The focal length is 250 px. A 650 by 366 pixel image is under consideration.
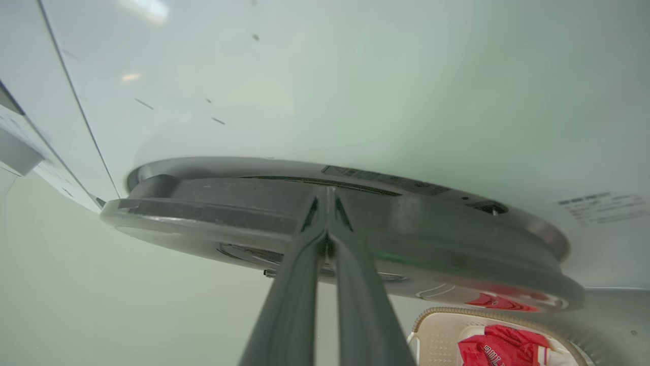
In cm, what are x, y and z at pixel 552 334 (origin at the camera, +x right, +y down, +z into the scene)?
(42.0, 28.1, 43.1)

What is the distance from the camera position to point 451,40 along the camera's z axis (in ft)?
0.22

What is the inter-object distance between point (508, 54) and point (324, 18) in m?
0.05

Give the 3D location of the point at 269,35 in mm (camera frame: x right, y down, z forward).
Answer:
(-15, -42, 73)

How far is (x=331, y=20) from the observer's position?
0.223 feet

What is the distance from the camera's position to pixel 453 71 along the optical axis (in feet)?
0.24

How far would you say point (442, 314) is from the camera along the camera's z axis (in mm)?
541

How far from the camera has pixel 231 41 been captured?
0.07 meters

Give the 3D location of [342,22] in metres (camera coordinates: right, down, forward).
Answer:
(0.005, -0.043, 0.067)

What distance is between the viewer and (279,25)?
71 millimetres

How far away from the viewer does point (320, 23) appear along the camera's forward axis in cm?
6.9

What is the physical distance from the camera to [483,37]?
6.6 cm

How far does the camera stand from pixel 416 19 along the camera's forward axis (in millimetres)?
63
